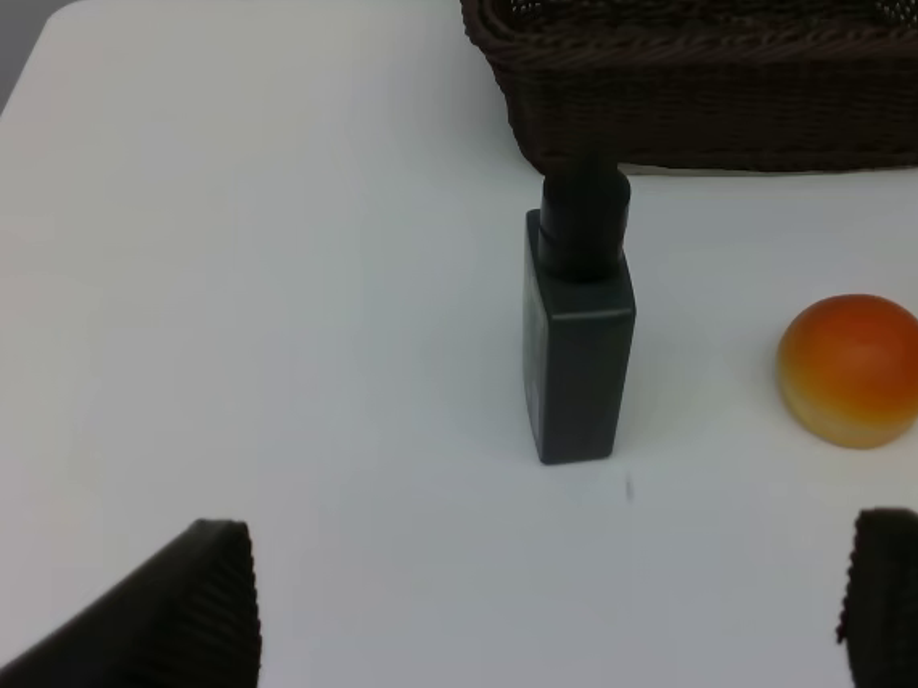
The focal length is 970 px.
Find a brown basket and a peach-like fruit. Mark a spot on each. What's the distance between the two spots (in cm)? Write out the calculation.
Brown basket: at (724, 95), depth ≈ 50.5 cm
Peach-like fruit: at (860, 372), depth ≈ 41.0 cm
Gap in the image plane ≈ 14.1 cm
Depth gap = 50.5 - 41.0 = 9.5 cm
Distance = sqrt(gap in the image plane^2 + depth gap^2) = sqrt(14.1^2 + 9.5^2) = 17.0 cm
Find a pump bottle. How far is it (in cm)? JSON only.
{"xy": [579, 335], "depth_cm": 34.7}
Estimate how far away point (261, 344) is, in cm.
47.8
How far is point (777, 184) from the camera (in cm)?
56.6
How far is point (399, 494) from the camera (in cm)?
42.5
